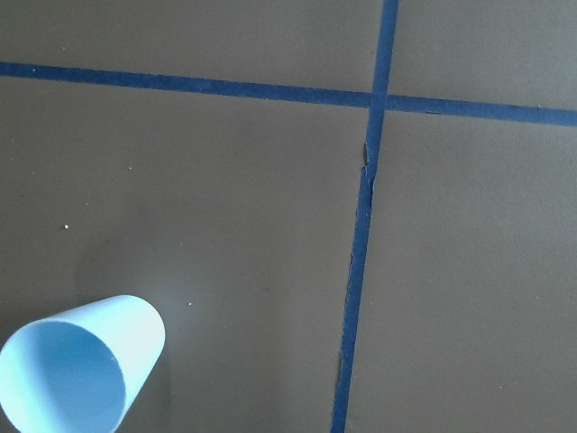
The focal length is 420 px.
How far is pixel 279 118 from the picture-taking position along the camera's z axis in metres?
0.286

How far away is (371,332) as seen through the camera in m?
0.294

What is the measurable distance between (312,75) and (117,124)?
0.464 feet

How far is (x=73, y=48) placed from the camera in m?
0.293

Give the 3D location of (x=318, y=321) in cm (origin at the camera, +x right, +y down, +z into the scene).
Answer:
(2.1, 7.6, 29.7)

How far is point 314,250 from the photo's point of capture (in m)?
0.292

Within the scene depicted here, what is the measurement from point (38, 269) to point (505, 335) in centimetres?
34.0

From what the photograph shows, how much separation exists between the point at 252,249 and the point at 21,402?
0.163 meters

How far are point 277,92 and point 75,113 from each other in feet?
0.478

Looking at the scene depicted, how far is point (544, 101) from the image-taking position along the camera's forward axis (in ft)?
0.891

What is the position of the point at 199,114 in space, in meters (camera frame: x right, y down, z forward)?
(-0.063, -0.070, 0.290)

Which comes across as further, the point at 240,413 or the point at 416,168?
the point at 240,413

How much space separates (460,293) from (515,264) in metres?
0.041

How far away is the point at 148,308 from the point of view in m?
0.296

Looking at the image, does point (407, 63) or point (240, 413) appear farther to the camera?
point (240, 413)

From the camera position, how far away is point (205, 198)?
0.295 meters

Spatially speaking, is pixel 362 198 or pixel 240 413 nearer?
pixel 362 198

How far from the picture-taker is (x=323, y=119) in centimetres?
28.4

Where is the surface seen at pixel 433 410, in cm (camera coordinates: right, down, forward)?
(10.2, 13.9, 29.6)

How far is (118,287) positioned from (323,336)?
15.4 centimetres

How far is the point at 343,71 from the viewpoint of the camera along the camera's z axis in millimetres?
280
